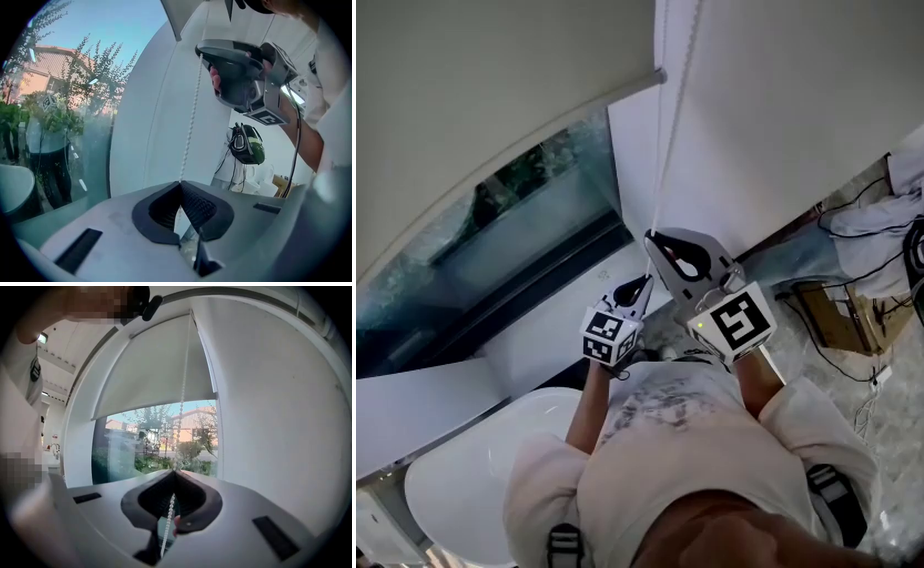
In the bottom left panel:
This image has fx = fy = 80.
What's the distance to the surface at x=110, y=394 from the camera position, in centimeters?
Approximately 40.7 cm
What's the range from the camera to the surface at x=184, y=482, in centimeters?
Approximately 8.3 cm
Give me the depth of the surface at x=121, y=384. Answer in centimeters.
Approximately 38.4 cm
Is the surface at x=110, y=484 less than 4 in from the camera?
Yes
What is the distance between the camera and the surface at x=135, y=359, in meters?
Approximately 0.389 m
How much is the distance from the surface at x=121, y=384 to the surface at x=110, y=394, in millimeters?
Approximately 107 mm
